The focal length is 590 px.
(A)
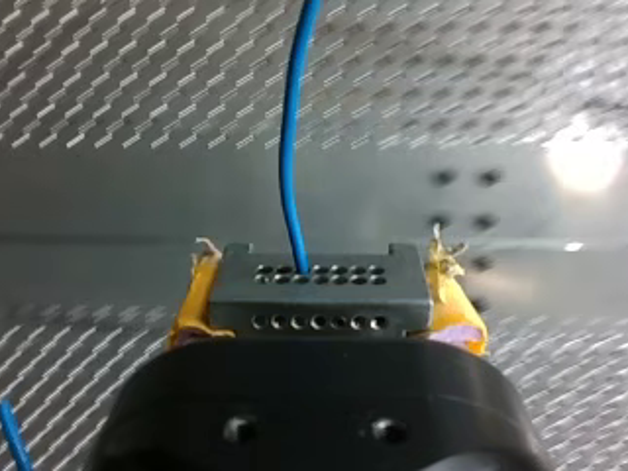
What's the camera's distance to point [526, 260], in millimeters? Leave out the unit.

412

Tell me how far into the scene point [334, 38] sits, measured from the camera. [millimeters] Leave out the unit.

389

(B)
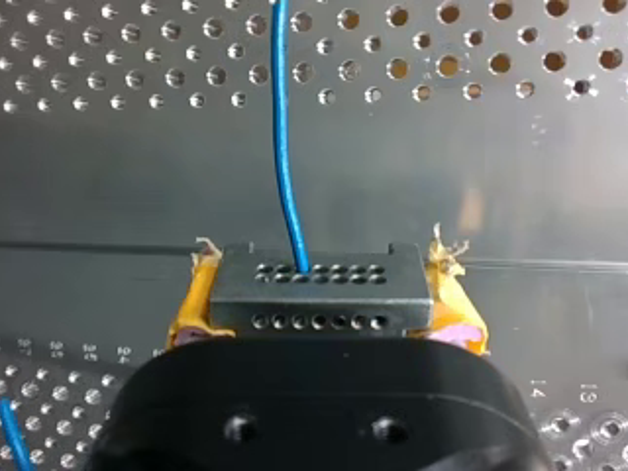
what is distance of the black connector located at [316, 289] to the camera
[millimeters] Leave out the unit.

111

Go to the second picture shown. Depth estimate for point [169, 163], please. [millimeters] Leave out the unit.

276

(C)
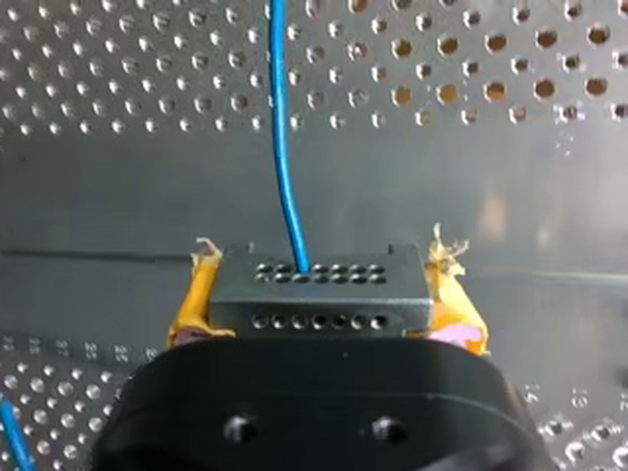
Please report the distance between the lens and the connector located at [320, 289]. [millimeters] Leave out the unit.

112

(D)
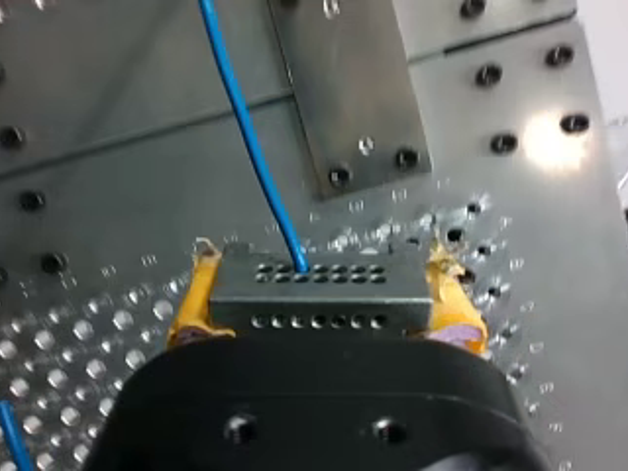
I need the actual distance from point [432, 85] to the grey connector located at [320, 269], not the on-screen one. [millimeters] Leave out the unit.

165

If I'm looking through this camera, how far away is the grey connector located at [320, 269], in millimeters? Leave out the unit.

118

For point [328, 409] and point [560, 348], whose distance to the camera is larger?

point [560, 348]

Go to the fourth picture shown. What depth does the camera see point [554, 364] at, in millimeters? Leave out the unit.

268

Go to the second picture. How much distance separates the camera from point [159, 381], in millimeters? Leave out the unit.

79

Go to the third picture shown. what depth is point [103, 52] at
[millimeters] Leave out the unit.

309

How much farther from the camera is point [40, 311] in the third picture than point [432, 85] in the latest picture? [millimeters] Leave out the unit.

90

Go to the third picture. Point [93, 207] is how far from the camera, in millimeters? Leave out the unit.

326

